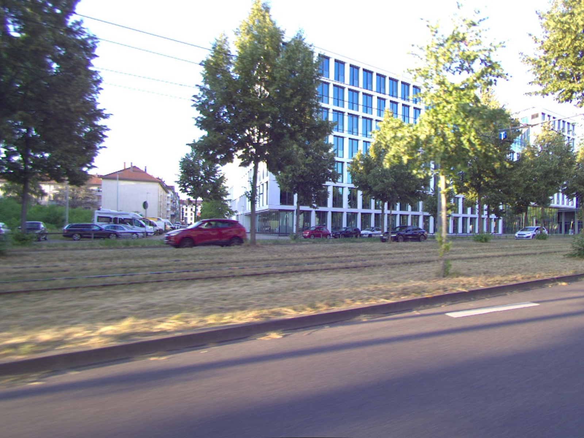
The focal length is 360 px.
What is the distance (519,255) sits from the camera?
14.2 meters

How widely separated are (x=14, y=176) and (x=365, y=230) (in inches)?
1203

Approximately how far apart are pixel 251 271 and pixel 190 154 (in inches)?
809

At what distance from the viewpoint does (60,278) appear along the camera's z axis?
8.42 metres

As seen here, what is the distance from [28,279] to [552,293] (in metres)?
11.2

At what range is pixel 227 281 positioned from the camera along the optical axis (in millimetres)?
8046

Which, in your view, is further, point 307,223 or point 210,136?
point 307,223

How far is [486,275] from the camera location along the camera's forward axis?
8.01 metres

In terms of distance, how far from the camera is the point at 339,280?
7.70 metres

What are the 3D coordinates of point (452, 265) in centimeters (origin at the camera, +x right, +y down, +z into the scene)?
(471, 131, 1031)

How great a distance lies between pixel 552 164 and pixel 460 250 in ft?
73.0

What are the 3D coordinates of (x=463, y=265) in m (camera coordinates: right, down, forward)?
(4.91, 1.30, 10.05)

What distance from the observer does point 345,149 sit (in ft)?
167

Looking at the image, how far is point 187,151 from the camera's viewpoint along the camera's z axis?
26903 mm

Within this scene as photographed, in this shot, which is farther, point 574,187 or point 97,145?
point 574,187

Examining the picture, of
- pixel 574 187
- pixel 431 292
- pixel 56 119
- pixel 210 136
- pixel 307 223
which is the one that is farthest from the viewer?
pixel 307 223

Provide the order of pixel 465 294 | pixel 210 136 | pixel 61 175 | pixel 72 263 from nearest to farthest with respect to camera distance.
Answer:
1. pixel 465 294
2. pixel 72 263
3. pixel 210 136
4. pixel 61 175

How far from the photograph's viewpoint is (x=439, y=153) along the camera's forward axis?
25.1 ft

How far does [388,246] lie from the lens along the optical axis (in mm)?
19699

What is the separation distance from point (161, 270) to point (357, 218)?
44.3 m

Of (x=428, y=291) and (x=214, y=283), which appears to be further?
(x=214, y=283)

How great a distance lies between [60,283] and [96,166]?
7731 mm

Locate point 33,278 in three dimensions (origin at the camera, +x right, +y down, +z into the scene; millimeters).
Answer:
(-5846, 1296, 8482)
